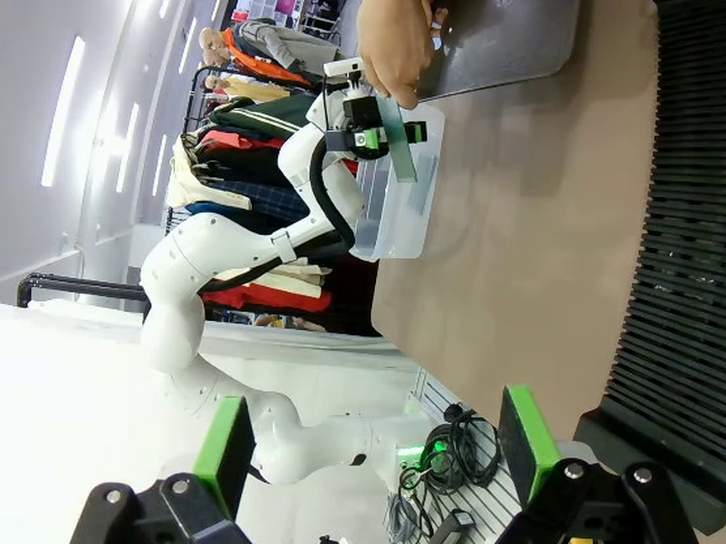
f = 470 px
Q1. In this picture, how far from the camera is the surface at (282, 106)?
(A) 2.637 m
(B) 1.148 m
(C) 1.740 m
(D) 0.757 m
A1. C

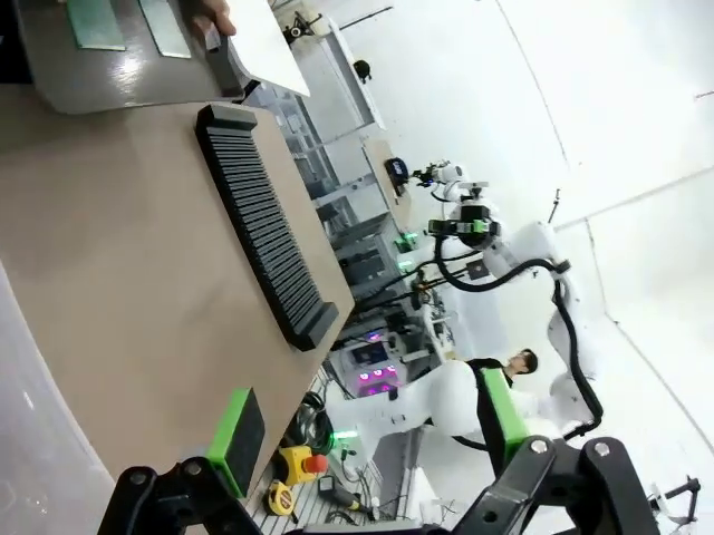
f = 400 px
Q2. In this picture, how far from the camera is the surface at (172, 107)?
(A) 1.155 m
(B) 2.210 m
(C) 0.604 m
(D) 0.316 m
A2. C

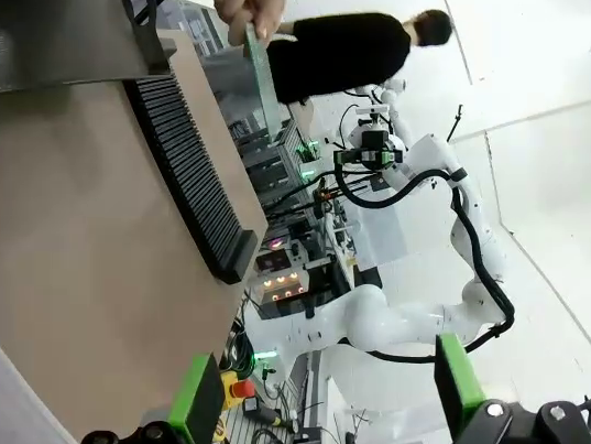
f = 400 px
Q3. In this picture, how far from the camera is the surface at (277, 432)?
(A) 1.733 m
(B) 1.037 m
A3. B

